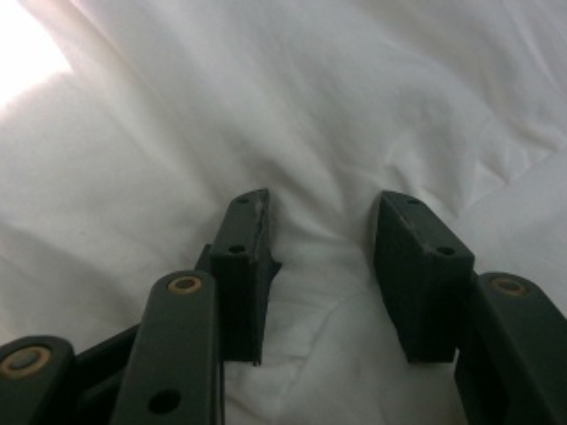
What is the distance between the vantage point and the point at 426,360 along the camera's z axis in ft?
0.269

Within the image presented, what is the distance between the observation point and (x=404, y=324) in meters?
0.087

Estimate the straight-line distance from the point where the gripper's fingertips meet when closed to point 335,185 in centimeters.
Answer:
3.5

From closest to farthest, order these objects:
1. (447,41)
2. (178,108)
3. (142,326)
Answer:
(142,326)
(178,108)
(447,41)

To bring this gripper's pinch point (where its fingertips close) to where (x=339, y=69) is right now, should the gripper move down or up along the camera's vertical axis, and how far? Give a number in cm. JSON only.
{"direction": "up", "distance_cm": 5.1}

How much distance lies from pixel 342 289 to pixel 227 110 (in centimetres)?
7.2

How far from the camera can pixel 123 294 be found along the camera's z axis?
104mm

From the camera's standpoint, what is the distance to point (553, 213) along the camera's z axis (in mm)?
144

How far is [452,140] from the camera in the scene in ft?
0.506

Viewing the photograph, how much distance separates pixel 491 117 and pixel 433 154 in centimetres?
3.5

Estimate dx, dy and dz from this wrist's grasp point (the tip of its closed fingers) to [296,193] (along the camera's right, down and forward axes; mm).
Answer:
(-2, -2, 28)

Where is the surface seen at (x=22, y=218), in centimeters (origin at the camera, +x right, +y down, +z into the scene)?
(-7.6, 0.2, 11.2)

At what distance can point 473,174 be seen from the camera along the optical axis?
15.2cm

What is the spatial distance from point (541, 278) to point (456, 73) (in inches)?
3.64

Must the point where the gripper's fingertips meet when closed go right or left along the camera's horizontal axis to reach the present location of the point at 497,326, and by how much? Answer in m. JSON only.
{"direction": "right", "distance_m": 0.028}

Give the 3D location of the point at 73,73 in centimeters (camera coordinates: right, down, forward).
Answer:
(-7.3, -4.8, 13.4)

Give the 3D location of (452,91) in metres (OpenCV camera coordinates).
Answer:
(0.072, -0.052, 0.162)

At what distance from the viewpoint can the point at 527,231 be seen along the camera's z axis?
0.139 m

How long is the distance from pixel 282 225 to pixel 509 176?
3.86 inches

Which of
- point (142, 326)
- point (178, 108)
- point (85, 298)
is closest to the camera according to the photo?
point (142, 326)

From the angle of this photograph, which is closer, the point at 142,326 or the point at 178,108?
the point at 142,326

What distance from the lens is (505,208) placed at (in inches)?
5.73

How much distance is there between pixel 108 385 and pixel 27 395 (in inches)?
0.54

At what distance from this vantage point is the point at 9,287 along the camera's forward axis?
0.337 feet

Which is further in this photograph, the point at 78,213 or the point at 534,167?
the point at 534,167

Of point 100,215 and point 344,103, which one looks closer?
point 100,215

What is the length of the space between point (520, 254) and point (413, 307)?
7.3 centimetres
